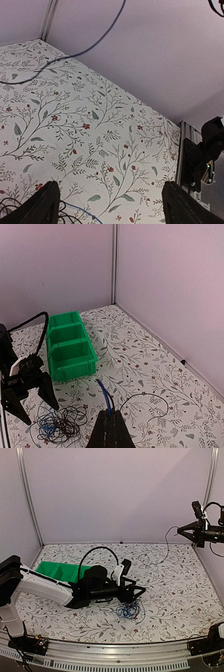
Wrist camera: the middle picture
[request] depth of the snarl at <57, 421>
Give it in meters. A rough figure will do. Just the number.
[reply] 0.42
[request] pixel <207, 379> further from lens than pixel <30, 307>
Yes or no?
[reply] No
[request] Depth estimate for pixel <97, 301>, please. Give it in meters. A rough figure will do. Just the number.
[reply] 1.02
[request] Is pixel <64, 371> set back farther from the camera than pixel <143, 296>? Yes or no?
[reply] No
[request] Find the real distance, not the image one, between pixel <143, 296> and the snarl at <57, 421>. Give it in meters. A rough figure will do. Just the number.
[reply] 0.67
